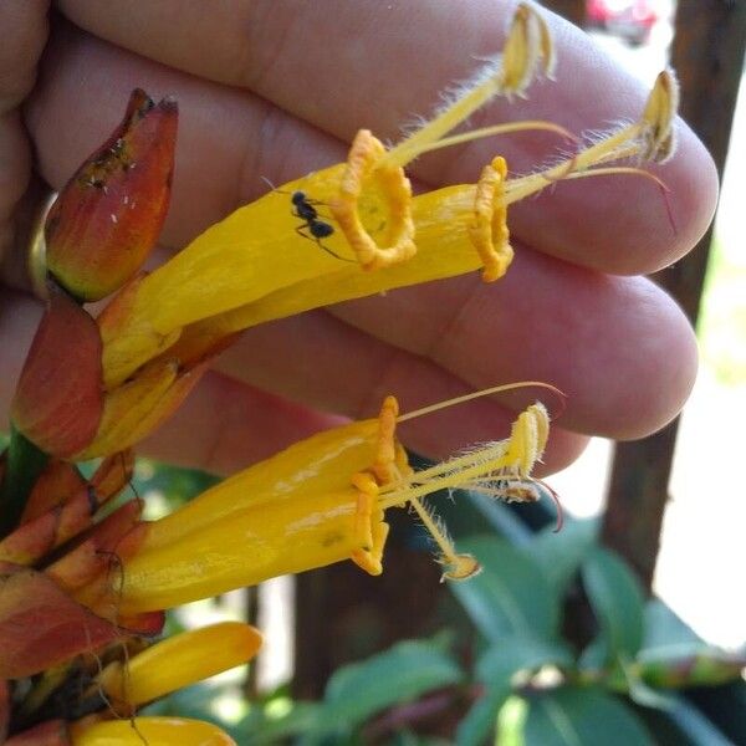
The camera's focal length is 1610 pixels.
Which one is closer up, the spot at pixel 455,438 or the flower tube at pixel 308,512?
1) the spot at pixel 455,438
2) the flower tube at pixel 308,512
2
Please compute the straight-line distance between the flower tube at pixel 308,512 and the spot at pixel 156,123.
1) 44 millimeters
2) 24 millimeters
1
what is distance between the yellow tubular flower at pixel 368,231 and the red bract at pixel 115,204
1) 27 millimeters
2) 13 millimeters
1
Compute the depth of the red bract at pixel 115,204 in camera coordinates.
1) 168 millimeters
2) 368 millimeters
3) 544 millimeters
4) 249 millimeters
1
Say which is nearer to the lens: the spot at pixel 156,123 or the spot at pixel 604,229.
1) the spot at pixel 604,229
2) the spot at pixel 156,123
2
